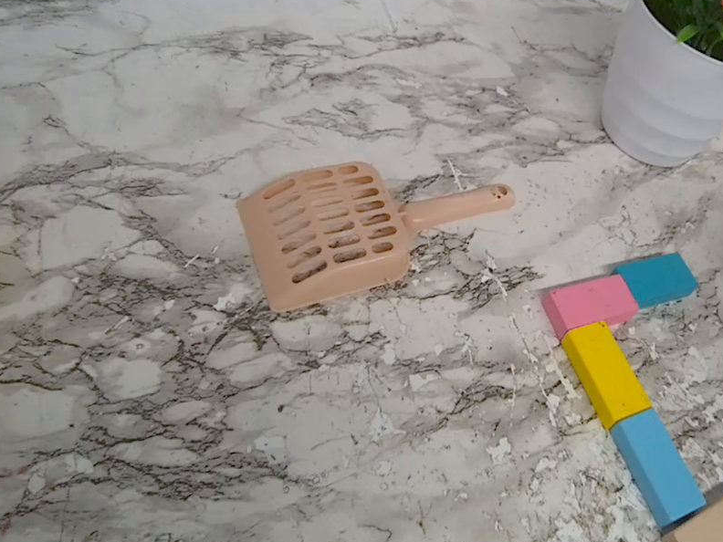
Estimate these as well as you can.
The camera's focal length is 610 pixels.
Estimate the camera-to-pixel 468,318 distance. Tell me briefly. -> The camera is separated from pixel 468,318 by 38.7cm.
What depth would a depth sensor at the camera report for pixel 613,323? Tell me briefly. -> Pixel 613,323 lies at roughly 38.6cm from the camera.
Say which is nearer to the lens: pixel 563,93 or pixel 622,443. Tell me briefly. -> The nearer to the camera, of pixel 563,93 and pixel 622,443, is pixel 622,443.
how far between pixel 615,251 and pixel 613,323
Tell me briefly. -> The straight-line distance between pixel 615,251 and pixel 613,323 is 6.7cm.
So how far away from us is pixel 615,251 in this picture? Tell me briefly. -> The z-distance from the camera to pixel 615,251 is 43.0cm.
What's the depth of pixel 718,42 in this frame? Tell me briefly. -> Pixel 718,42 appears at a camera distance of 42.7cm.
